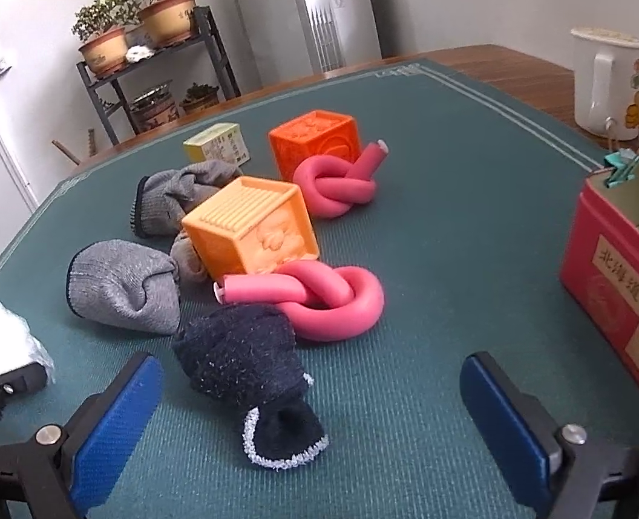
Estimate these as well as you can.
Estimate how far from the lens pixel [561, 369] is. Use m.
0.14 m, roughly.
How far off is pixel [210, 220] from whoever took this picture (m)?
The depth is 0.21 m.
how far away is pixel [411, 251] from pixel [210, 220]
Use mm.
They're about 122 mm apart.
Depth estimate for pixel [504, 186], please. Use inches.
Somewhere near 10 in.
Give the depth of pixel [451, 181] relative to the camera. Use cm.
Roughly 27 cm from the viewpoint.
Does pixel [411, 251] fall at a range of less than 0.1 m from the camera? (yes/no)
no
